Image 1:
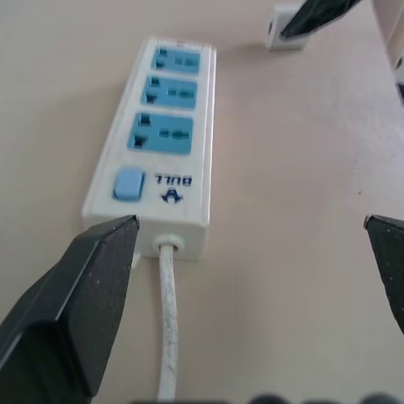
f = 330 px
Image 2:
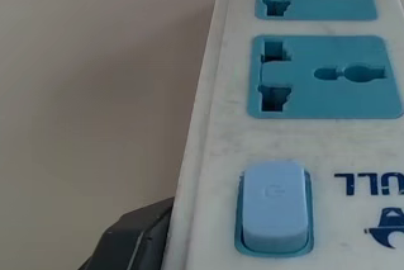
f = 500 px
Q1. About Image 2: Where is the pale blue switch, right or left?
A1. Right.

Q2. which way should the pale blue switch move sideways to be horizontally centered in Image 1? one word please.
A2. Right.

